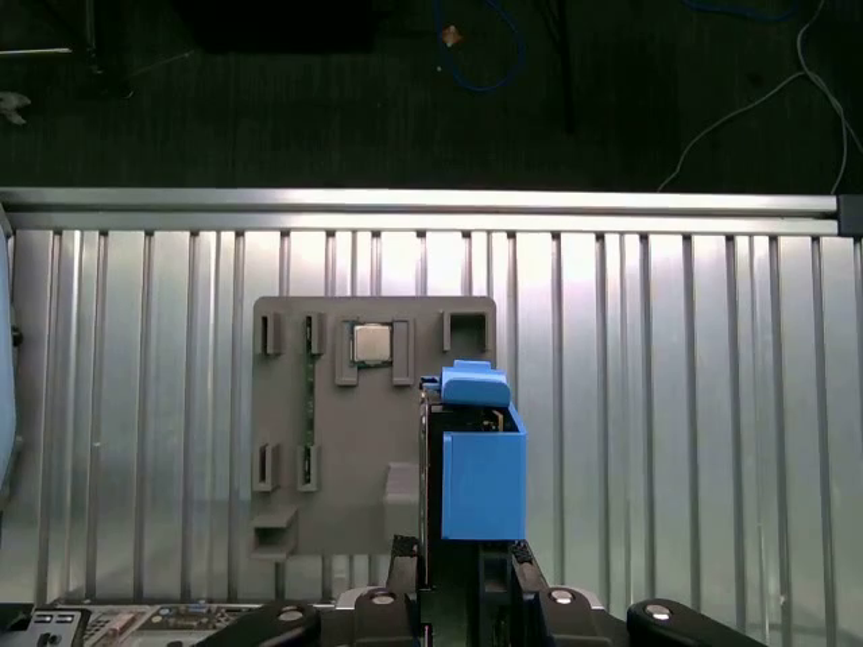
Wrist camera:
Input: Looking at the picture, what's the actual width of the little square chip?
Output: A grasp on the little square chip requires a jaw opening of about 1.2 in.
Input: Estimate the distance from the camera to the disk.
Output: From the lens, the disk is about 4.9 in away.
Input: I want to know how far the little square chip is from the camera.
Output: The distance between the lens and the little square chip is 17.4 in.
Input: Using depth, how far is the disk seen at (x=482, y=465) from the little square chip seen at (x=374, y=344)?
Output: Going straight from the disk to the little square chip covers 12.7 in.
